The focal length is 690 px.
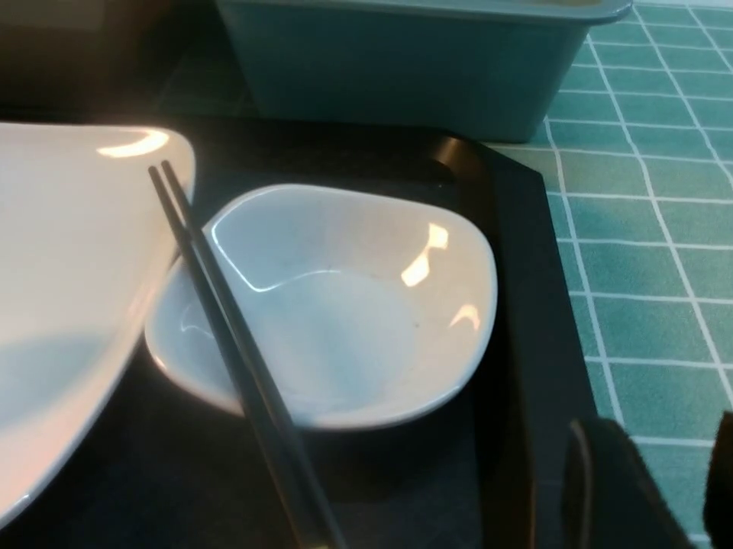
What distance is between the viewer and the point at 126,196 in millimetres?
340

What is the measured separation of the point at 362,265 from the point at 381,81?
127mm

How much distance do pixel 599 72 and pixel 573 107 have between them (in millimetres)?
59

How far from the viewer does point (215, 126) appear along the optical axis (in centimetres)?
40.2

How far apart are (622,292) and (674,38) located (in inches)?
12.20

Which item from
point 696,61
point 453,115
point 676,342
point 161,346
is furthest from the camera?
point 696,61

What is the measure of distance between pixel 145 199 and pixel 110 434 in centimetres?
12.3

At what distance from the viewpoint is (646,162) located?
0.40 m

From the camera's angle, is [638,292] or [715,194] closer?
[638,292]

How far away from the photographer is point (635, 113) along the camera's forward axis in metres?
0.44

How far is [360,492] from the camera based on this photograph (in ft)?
0.77

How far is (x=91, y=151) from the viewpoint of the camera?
36.5 centimetres

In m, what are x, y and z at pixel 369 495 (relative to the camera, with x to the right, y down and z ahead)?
(0.001, 0.075, 0.235)

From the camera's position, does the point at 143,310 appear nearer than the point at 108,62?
Yes

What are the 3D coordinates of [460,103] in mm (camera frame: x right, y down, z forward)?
(53, -97, 392)

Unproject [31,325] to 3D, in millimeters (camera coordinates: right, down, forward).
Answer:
(-133, 20, 288)

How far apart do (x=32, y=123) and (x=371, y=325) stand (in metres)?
0.24

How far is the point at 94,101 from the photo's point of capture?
40.6 centimetres

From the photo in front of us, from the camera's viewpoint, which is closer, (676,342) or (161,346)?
(161,346)

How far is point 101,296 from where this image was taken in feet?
0.98

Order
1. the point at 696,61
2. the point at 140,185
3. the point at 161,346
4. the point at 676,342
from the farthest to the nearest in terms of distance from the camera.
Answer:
the point at 696,61, the point at 140,185, the point at 676,342, the point at 161,346

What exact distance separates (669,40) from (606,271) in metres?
0.29

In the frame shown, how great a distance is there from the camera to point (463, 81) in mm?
379
